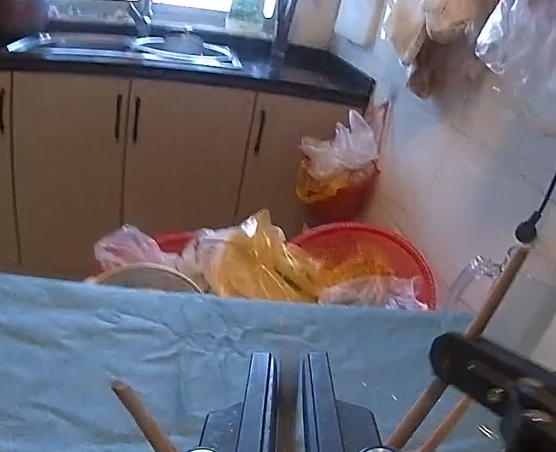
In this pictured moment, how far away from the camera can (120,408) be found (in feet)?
1.214

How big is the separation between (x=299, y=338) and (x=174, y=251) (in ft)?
1.558

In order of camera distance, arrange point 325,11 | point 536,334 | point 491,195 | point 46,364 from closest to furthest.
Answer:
point 46,364, point 536,334, point 491,195, point 325,11

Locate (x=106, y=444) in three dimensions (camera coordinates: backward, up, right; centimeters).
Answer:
(-33.4, -17.2, -13.7)

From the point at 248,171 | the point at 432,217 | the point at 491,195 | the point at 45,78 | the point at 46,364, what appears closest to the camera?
the point at 46,364

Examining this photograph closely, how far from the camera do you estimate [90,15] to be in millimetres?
1671

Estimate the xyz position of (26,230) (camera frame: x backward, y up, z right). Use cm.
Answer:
(-143.2, -0.8, -83.7)

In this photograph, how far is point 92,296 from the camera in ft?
1.598

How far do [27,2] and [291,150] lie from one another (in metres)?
1.078

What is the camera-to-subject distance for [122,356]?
1.385 ft

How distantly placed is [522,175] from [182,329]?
23.68 inches

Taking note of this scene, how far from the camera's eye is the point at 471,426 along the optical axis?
42.5 centimetres

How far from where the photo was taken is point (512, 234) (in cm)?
74.4

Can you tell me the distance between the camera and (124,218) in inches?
58.04

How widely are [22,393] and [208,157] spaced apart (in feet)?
3.677

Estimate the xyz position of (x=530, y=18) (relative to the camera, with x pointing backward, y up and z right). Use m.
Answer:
(-0.569, 0.301, 0.358)

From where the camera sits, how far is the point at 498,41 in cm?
60.0

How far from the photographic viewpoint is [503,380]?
0.462 ft

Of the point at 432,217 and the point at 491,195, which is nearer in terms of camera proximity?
the point at 491,195

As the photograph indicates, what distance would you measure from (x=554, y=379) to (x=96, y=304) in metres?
0.447

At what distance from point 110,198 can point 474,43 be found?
1117 mm

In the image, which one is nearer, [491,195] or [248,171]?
[491,195]

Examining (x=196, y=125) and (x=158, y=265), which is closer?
(x=158, y=265)
